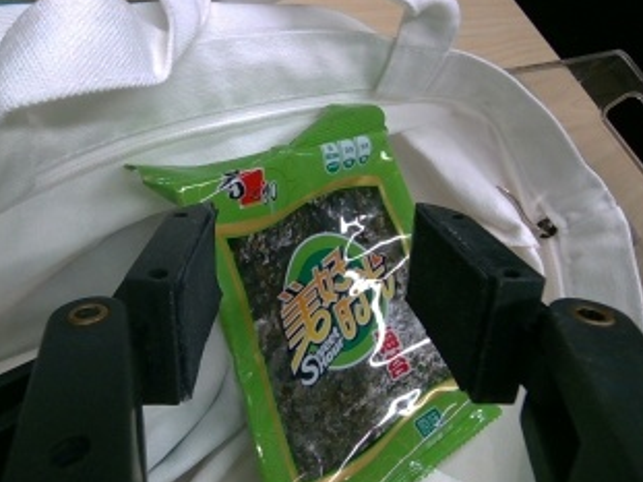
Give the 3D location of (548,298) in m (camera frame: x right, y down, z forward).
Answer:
(0.103, 0.026, 0.213)

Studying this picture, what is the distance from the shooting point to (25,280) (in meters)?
0.130

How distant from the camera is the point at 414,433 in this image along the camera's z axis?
173mm

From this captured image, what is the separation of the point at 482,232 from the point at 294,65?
11.4 centimetres

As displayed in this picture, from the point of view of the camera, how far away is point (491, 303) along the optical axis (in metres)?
0.083

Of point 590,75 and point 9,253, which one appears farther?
point 590,75

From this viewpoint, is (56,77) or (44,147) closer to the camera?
(56,77)

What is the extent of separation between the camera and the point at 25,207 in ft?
0.406

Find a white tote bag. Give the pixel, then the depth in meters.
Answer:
[56, 127], 0.120 meters

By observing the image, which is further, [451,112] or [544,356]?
[451,112]

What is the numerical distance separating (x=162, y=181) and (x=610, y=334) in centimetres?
12.0

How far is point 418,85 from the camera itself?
20.4 cm

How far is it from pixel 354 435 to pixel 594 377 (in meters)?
0.114

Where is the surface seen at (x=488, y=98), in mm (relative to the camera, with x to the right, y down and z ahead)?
(75, -64, 209)

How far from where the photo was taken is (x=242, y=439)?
0.158 metres

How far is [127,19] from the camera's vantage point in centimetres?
11.2

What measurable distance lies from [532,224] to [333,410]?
133 millimetres

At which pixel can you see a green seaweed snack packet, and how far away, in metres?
[333, 303], 0.170 metres

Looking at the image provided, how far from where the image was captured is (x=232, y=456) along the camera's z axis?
0.155 m
